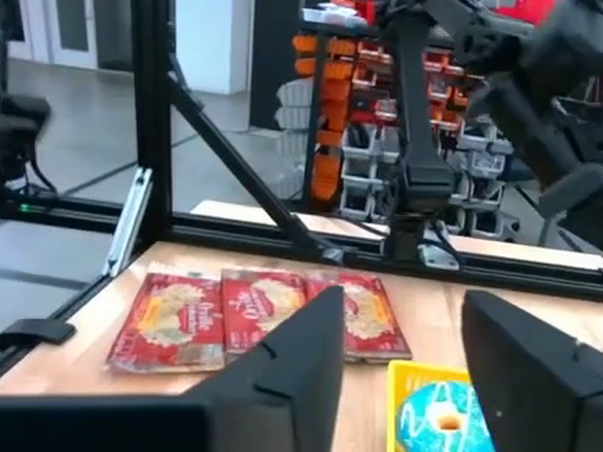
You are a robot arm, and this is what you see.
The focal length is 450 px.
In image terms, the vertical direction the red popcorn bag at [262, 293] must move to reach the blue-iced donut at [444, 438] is down.
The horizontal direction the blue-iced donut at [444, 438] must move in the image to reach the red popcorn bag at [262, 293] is left.
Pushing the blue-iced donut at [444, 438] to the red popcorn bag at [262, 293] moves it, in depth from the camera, farther
